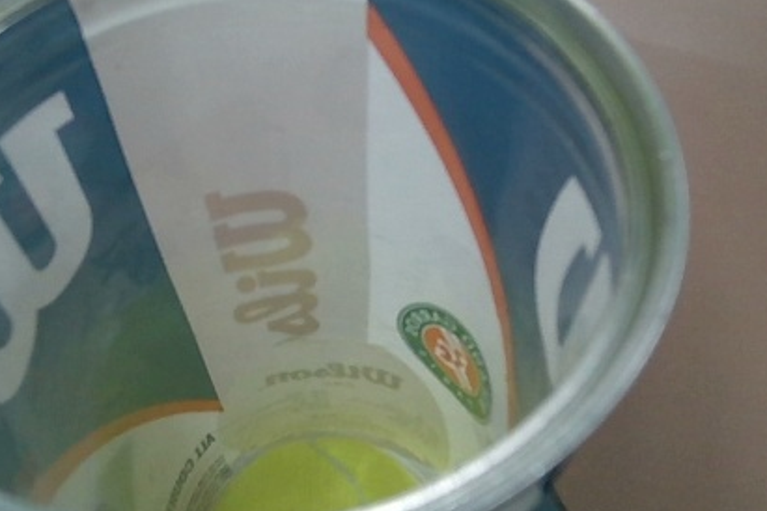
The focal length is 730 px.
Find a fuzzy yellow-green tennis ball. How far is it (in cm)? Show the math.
Pixel: (303, 480)
Endpoints: (223, 493), (398, 462)
Size in the image = √((398 - 223)² + (493 - 462)²) = 178 px
Physical size ≈ 5.4 cm
Depth = focal length × physical size / size in the image = 730 × 5.4 / 178 = 22.1 cm
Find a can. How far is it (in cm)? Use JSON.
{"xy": [221, 265], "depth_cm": 18.7}
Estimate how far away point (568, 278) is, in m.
0.138
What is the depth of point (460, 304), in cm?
18.2
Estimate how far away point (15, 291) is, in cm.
15.0
